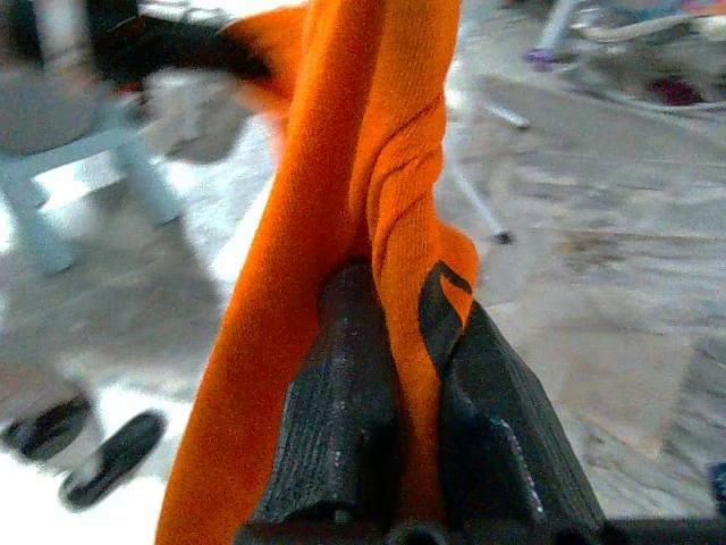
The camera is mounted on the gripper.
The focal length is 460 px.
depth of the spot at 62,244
Looks like 101.1 cm.

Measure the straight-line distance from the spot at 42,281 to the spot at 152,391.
Roughly 37.8 cm.

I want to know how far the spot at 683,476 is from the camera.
86.7 cm or so.

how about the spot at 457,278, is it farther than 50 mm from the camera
Yes.

